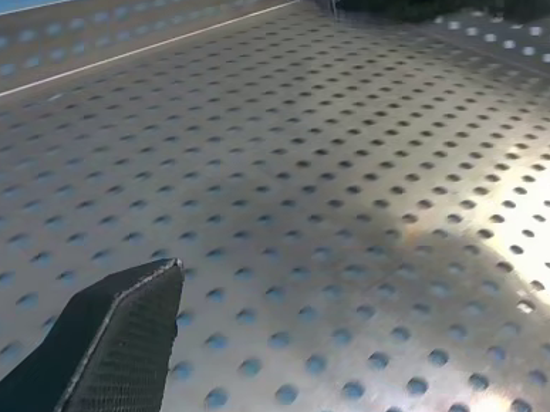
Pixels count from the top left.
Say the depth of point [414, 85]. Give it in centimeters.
35.0 cm or so.
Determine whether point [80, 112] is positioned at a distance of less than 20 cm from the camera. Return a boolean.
False
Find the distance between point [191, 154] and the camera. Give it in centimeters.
I'd estimate 27.3 cm.
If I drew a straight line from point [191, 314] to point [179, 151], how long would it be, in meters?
The distance is about 0.105 m.
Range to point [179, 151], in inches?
The camera is 10.7 in from point [179, 151].
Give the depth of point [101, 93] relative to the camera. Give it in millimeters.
It's roughly 314 mm from the lens.
